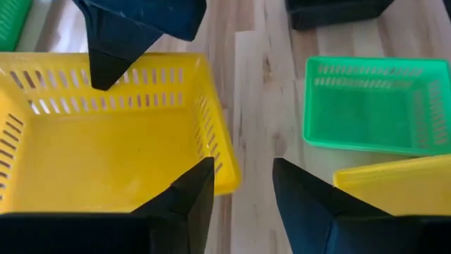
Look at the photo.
Along the approach vector, what's the offset from the TCP to the green basket at <378, 99>?
a. 209 millimetres
b. 333 millimetres
a
Figure out whether the black basket at <312, 13> lies left or right of the hand.
a. left
b. right
b
Can you confirm the yellow basket at <404, 186> lies to the right of the end effector?
a. No
b. Yes
b
if the hand moves 300 millimetres straight ahead, does it still fall short of the yellow basket at <404, 186>
a. Yes
b. No
b
